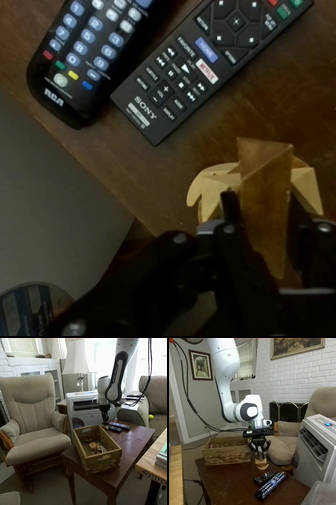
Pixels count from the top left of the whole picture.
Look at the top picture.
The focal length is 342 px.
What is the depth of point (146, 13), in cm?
19.2
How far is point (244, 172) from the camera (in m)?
0.155
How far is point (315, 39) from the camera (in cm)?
21.4
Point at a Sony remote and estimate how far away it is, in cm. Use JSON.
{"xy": [199, 67], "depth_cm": 20.4}
